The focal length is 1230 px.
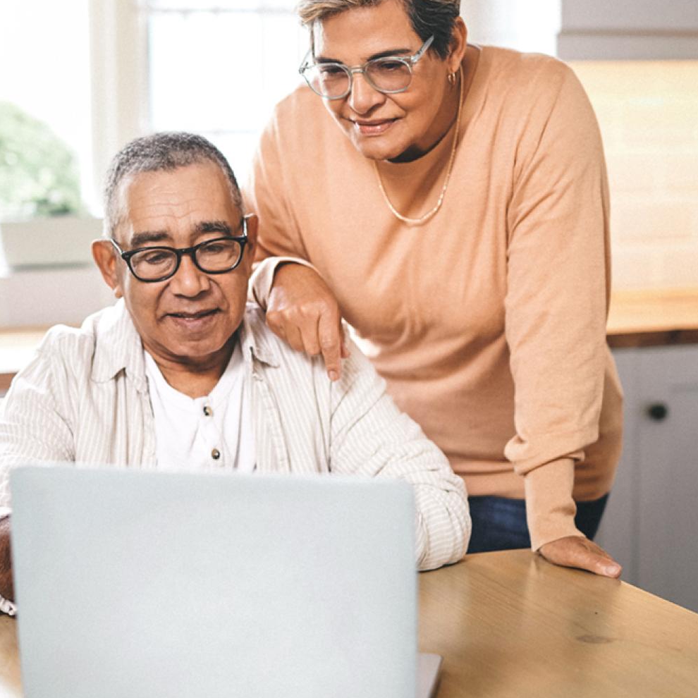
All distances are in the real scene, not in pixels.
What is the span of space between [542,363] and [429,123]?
1.17 feet

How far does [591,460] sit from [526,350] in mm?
389

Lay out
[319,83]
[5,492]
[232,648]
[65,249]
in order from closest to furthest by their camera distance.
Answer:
[232,648]
[5,492]
[319,83]
[65,249]

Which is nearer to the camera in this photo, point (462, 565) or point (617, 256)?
point (462, 565)

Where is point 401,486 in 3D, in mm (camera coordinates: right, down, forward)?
(41, 107, 963)

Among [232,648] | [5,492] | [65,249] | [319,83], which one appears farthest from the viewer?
[65,249]

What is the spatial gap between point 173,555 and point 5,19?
2.45 metres

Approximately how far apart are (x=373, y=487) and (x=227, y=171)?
0.80 meters

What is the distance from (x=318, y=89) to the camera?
69.1 inches

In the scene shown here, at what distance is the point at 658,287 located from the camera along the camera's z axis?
3.46 m

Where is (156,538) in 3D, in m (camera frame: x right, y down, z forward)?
(-0.16, 0.15, 1.01)

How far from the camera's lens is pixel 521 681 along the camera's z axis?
3.76 feet

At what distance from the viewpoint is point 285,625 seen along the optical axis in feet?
3.30

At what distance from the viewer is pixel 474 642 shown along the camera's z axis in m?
1.24

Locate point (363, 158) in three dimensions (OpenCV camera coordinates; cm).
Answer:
(2, -29, 186)

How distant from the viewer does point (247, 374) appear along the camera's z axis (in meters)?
1.70

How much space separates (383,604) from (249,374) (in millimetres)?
752

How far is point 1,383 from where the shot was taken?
7.71ft

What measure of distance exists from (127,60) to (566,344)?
76.0 inches

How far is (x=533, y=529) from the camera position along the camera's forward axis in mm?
1546

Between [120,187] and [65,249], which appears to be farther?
[65,249]

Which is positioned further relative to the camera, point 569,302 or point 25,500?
point 569,302

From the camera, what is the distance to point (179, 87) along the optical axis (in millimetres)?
3232
